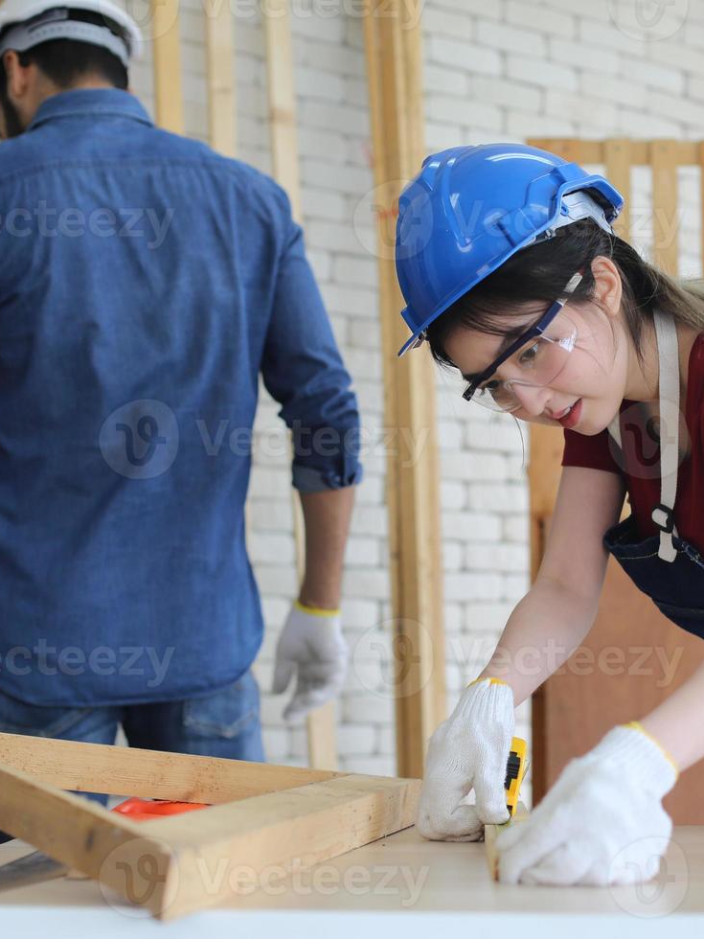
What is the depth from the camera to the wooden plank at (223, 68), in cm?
302.5
